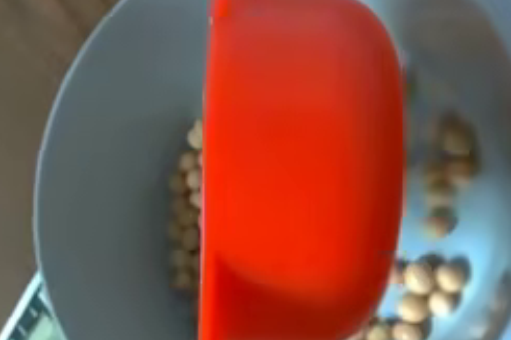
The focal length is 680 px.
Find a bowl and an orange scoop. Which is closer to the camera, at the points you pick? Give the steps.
Bowl: pixel (126, 111), depth ≈ 18.5 cm
Orange scoop: pixel (301, 105), depth ≈ 9.6 cm
Comparison: 9.6 < 18.5
Closer to the camera: orange scoop
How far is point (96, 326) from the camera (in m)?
0.176
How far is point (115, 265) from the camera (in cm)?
18.9
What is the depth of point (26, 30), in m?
0.298
